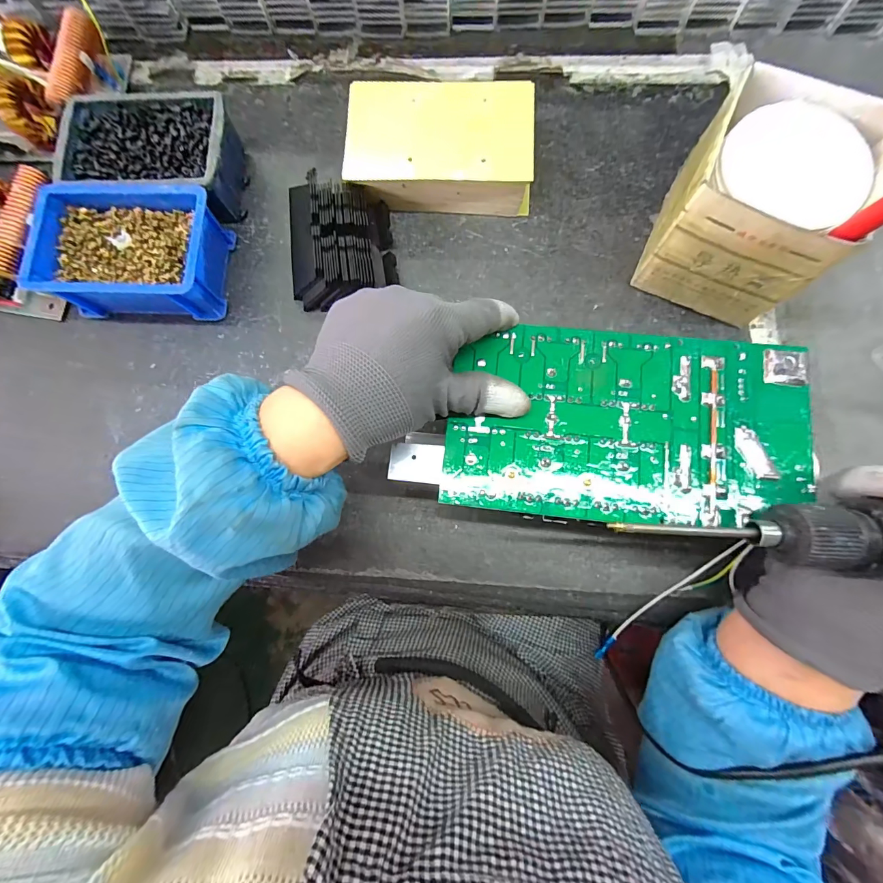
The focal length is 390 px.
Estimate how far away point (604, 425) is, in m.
0.246
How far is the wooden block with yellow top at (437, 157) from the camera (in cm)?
36.4
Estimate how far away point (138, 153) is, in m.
0.338
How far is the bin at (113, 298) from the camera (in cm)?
34.8
